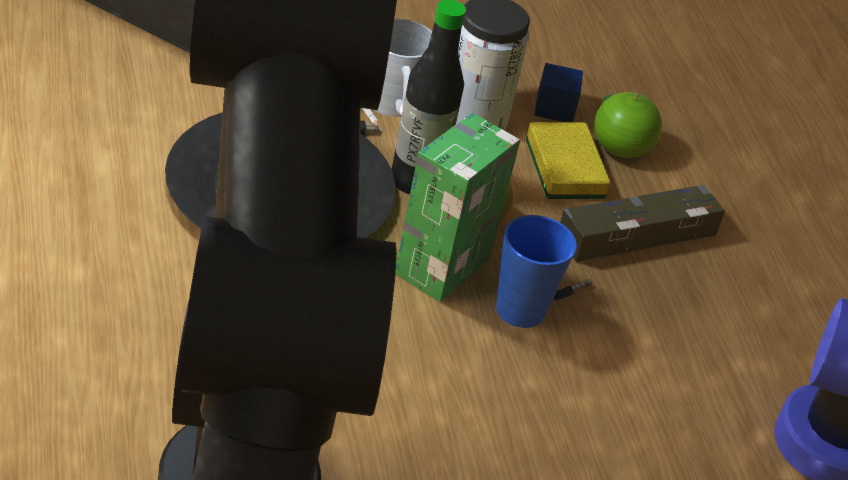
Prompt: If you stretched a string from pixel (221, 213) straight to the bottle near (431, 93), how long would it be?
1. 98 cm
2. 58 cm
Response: 2

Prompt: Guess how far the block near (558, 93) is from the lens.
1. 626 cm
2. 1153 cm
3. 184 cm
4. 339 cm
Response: 3

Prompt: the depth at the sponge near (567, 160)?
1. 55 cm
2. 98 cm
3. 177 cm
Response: 3

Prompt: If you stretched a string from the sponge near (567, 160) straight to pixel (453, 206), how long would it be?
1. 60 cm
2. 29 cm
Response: 2

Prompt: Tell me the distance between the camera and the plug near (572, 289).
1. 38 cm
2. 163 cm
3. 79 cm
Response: 2

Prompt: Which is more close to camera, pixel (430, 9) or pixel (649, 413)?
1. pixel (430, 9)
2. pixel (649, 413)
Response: 2

